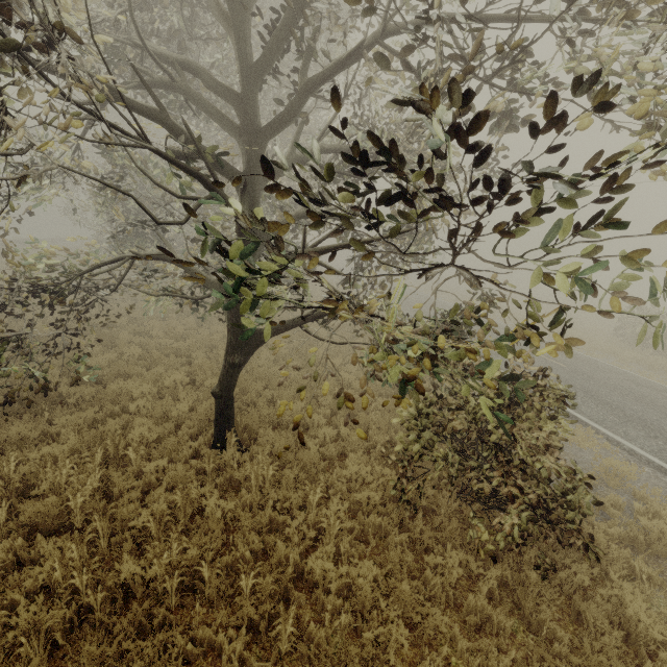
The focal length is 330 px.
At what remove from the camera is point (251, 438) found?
769 cm

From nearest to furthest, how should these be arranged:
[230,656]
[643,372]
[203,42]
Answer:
1. [230,656]
2. [203,42]
3. [643,372]

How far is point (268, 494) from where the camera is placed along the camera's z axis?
6250 millimetres

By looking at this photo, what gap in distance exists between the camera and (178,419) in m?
8.19

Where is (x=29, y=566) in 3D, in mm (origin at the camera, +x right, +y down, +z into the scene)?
(-4053, 3108, 4449)

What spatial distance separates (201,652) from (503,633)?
3.85m

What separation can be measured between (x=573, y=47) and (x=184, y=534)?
8063 mm

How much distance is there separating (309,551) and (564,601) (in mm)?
3902

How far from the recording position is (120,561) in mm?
4570

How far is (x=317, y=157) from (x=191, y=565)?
207 inches

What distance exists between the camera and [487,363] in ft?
9.32

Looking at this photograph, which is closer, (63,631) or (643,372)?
(63,631)

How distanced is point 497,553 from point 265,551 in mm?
3794

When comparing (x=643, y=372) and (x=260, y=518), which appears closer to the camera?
(x=260, y=518)

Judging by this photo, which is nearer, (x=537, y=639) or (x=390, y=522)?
(x=537, y=639)

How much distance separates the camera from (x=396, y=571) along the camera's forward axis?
4895 mm

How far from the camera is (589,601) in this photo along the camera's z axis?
476cm

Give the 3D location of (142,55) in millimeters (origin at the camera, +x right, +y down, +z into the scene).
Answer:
(-3768, -5472, 6570)

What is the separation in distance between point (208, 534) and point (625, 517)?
783 cm

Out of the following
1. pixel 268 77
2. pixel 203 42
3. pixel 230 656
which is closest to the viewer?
pixel 230 656

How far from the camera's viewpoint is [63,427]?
6.98 metres

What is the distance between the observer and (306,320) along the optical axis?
7.00m
